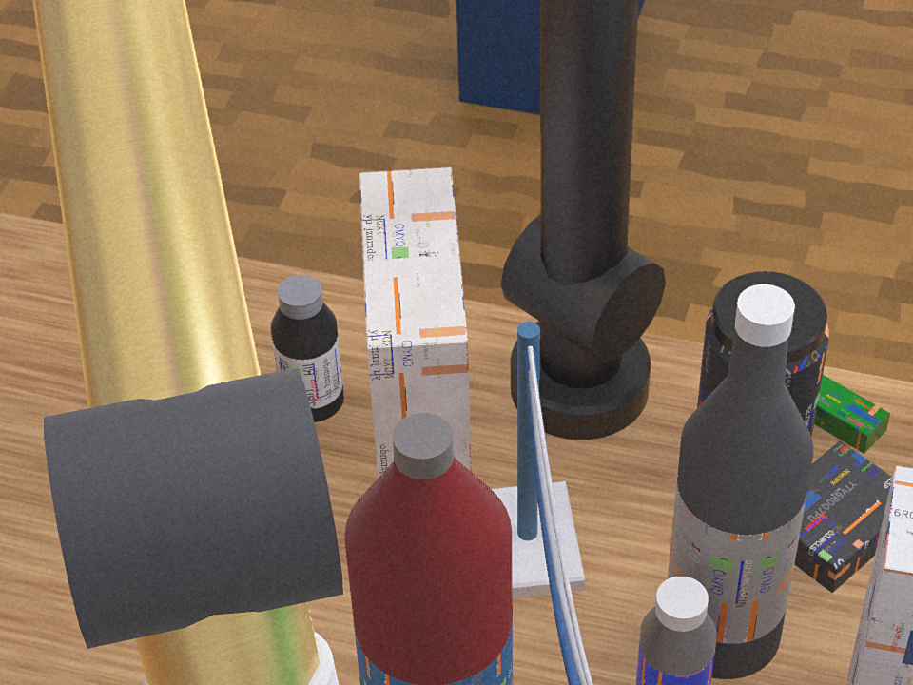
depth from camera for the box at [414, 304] 116 centimeters
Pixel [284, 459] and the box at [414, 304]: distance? 55 centimeters
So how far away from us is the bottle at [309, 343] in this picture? 130 centimeters
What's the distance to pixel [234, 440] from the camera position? 62 centimeters
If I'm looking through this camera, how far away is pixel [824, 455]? 129 centimeters
